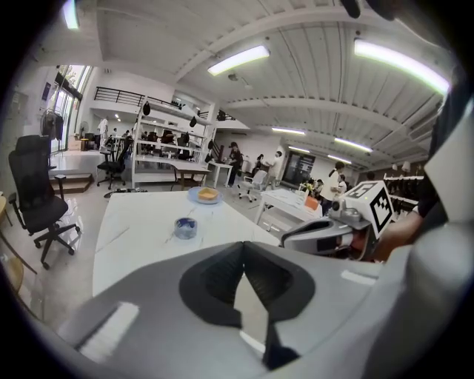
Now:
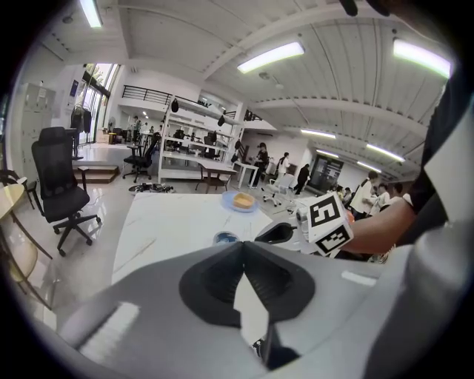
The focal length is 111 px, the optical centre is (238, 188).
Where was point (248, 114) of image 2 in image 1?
[222, 114]
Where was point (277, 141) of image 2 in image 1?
[251, 139]
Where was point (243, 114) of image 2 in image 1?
[215, 114]
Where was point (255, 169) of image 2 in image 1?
[230, 167]
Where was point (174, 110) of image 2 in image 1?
[146, 113]
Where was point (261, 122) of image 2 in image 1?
[233, 122]
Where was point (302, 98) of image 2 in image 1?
[271, 97]
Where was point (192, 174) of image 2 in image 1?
[166, 176]
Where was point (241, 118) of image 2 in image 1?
[214, 118]
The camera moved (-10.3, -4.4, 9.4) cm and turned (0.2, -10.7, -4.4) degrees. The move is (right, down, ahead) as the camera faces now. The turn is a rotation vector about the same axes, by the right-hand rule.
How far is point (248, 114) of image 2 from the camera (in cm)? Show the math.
Match in image 1: (222, 114)
Lens distortion: too large to triangulate
Depth ~ 572.8 cm
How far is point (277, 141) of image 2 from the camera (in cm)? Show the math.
Match in image 1: (251, 139)
Lens distortion: small
With the camera's turn undone = (251, 139) rotated by (-0.2, 10.7, 4.4) degrees = (277, 139)
Parallax in y = 139 - 141 = -2 px, too small to triangulate
Depth ~ 525.1 cm
